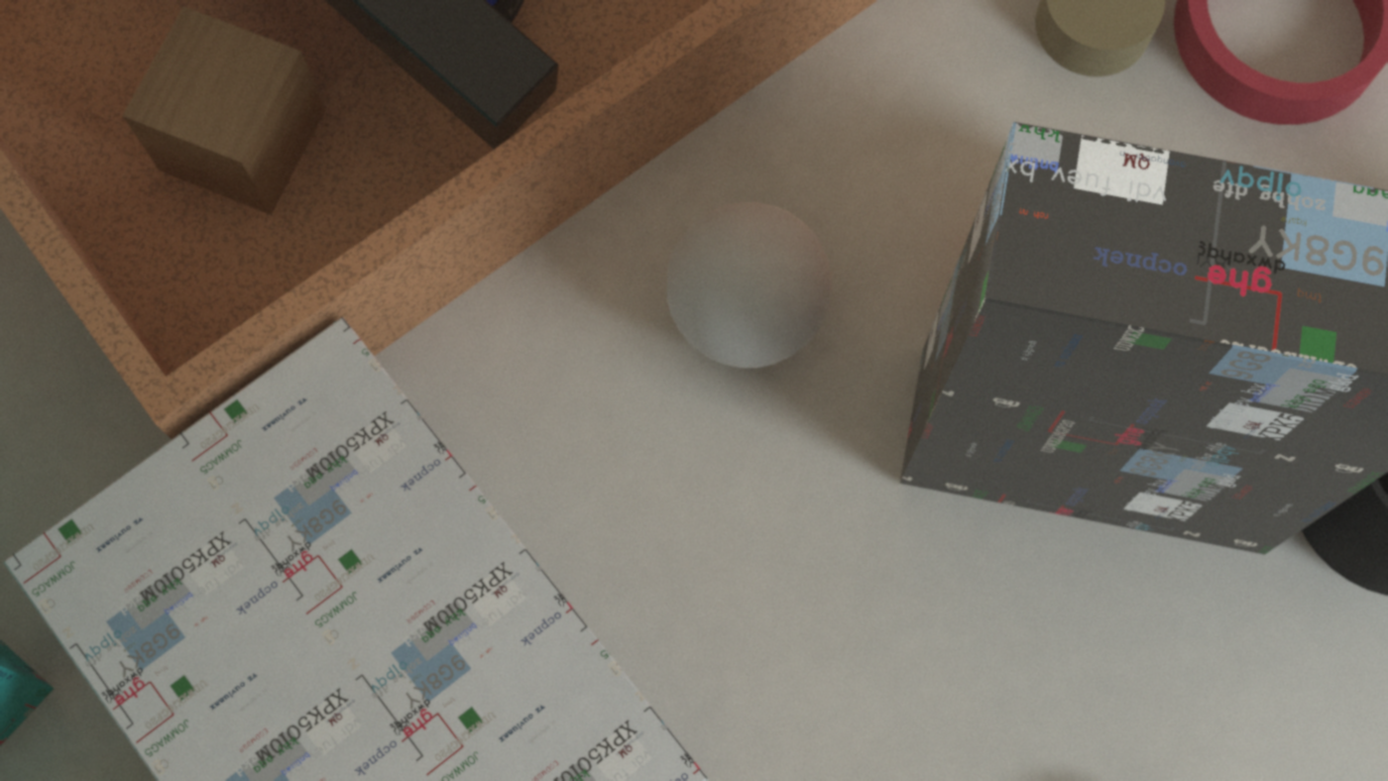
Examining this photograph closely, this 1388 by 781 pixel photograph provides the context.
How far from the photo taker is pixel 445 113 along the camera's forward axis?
0.780 m

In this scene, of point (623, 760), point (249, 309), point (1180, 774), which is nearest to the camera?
point (623, 760)

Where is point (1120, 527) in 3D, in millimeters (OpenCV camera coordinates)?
(173, 56, 730)

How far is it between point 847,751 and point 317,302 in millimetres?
268

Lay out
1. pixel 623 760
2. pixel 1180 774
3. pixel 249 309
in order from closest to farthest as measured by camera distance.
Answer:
pixel 623 760, pixel 1180 774, pixel 249 309

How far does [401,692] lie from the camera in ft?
2.108

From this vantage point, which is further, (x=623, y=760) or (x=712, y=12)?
(x=712, y=12)

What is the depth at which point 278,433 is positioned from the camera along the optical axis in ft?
2.200

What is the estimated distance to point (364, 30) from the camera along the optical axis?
731 millimetres

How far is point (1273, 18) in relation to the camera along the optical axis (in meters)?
0.800

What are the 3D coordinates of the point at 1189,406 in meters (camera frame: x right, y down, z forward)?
(0.159, 0.005, 0.579)

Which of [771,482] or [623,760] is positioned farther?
[771,482]

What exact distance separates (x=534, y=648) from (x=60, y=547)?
7.01 inches

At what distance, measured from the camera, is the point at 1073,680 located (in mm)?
712

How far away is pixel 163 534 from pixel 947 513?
1.005 feet

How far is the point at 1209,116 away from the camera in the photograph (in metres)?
0.785

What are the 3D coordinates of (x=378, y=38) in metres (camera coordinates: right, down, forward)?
(-0.127, -0.142, 0.726)

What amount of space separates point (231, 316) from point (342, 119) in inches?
3.92

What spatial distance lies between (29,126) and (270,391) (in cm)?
20.0

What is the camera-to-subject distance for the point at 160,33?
79.1cm

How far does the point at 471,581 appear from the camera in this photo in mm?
654

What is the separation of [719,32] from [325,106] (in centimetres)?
18.4
